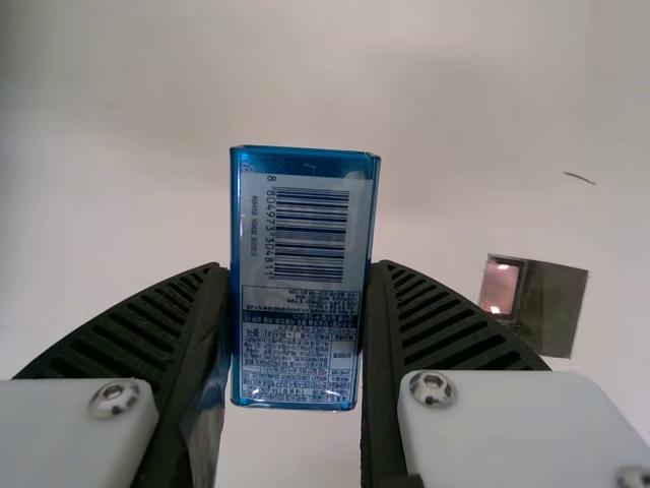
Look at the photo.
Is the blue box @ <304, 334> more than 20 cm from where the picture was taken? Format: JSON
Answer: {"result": false}
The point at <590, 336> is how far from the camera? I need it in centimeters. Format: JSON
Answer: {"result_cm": 26}
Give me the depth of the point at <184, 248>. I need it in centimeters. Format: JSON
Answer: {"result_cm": 23}
